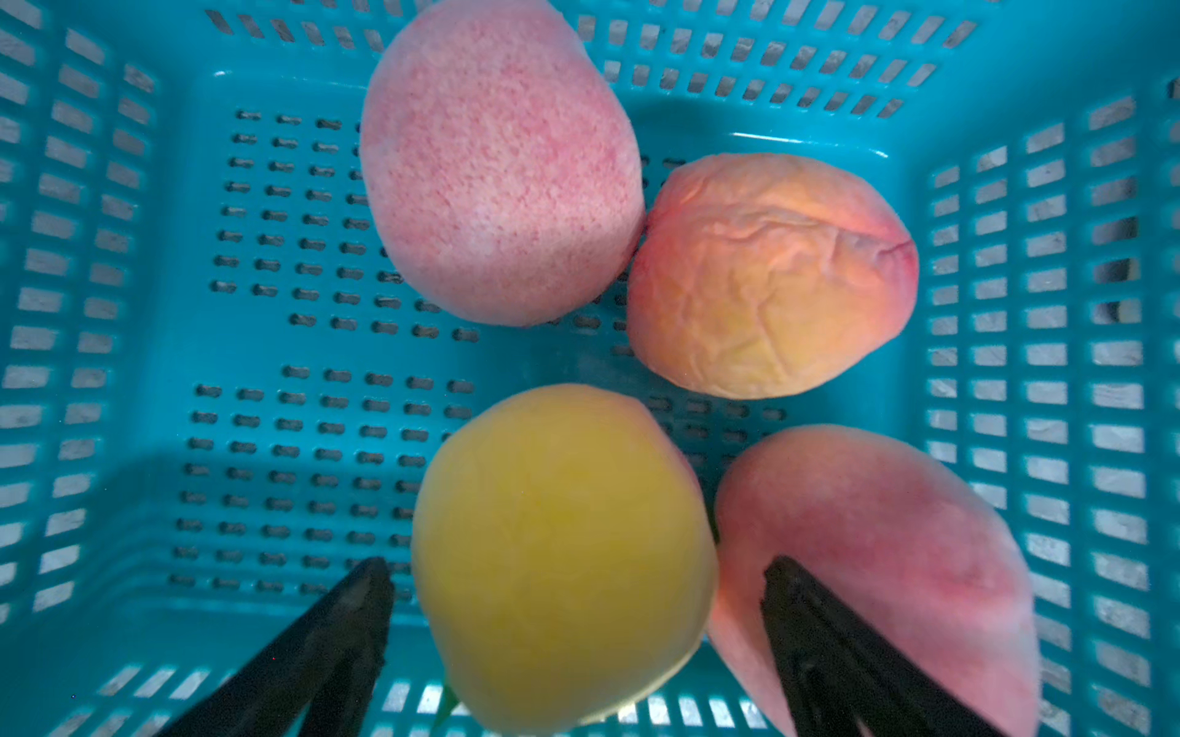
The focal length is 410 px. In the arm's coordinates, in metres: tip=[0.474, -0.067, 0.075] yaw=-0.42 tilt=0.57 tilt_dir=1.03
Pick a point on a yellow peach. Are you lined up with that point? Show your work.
Yellow peach: pixel (562, 556)
Where the gripper would land: (581, 581)
Error right in the image ~ -0.004 m
Error up in the image ~ 0.011 m
Image right, in the arm's axes = (cos(yaw), sin(yaw)) = (cos(-0.42), sin(-0.42)) = (0.913, -0.408)
Image up, in the arm's axes = (-sin(yaw), cos(yaw)) = (0.408, 0.913)
Move = error right * image right + error up * image up = -0.004 * (0.913, -0.408) + 0.011 * (0.408, 0.913) = (0.001, 0.012) m
Target = tip + move = (0.474, -0.067) + (0.001, 0.012) = (0.475, -0.055) m
Distance to move = sqrt(0.001**2 + 0.012**2) = 0.012 m
Lined up (within 0.02 m)? 0.012 < 0.02, so yes
